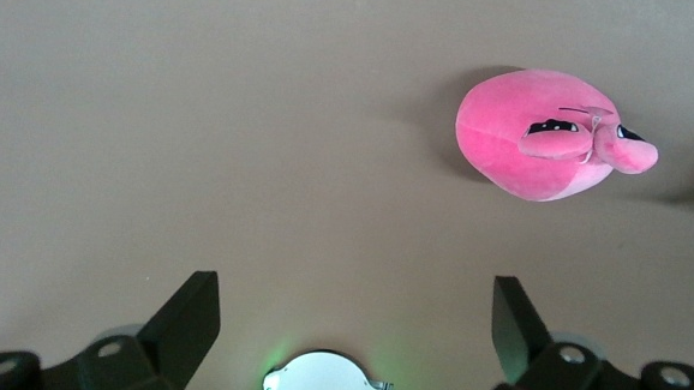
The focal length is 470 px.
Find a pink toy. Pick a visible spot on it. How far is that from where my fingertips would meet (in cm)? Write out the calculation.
Where the fingertips would meet: at (356, 304), depth ≈ 16.4 cm
Pink toy: at (540, 132), depth ≈ 42.4 cm
Forward = object depth − fingertip depth = 42.4 − 16.4 = 26.0 cm
Right of the fingertips ≈ 15.2 cm
Down from the fingertips ≈ -5.9 cm
Straight-line distance = √(forward² + right² + down²) = √(26.0² + 15.2² + (-5.9)²) = 30.7 cm
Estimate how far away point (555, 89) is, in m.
0.474
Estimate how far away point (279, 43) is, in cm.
57.5
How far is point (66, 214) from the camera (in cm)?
64.9
